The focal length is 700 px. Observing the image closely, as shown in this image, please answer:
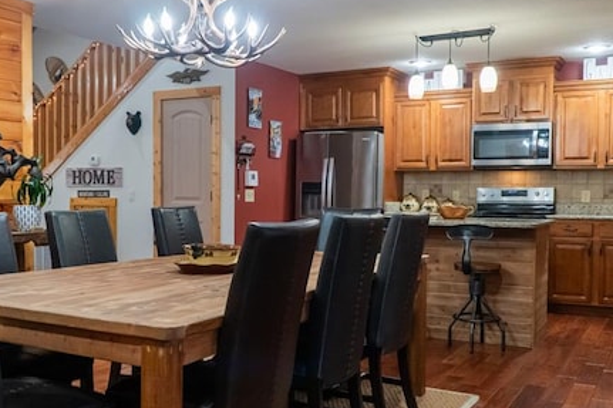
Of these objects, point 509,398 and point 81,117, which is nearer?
point 509,398

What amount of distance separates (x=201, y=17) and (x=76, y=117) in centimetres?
444

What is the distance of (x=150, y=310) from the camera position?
2.03m

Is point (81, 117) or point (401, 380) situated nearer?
point (401, 380)

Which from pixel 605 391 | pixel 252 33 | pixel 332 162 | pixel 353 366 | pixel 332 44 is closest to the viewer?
pixel 353 366

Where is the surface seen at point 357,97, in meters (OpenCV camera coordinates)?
(0.52, -1.09, 7.21)

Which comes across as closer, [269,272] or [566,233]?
[269,272]

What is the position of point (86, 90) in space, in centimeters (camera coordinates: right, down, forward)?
(-227, -118, 703)

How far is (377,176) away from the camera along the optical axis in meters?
6.99

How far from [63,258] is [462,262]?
275cm

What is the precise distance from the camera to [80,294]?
231cm

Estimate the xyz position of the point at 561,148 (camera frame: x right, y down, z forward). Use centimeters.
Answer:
(236, -52, 672)

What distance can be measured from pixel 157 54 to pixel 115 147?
12.4ft

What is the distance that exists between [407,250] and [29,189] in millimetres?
2402

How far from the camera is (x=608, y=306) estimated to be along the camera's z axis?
644cm

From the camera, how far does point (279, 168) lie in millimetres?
7070

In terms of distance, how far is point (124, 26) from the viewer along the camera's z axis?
200 inches

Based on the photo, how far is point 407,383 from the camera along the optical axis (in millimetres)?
3461

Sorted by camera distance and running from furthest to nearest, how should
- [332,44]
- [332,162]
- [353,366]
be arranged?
[332,162], [332,44], [353,366]

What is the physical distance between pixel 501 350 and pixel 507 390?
3.16ft

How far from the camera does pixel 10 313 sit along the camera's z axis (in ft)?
6.65

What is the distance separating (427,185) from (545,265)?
7.41ft

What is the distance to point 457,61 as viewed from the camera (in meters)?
6.86
